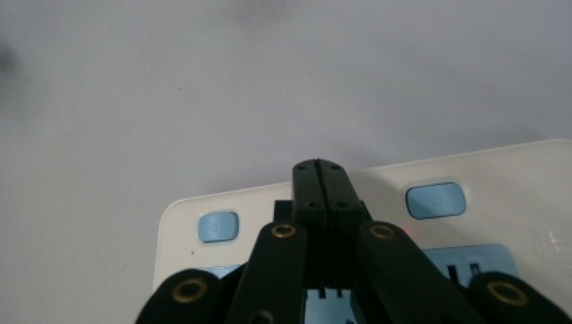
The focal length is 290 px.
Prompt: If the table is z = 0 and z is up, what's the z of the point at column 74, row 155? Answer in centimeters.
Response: It's 0.0cm up.

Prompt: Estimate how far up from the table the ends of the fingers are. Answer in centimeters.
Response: The tips are 3.3cm up.

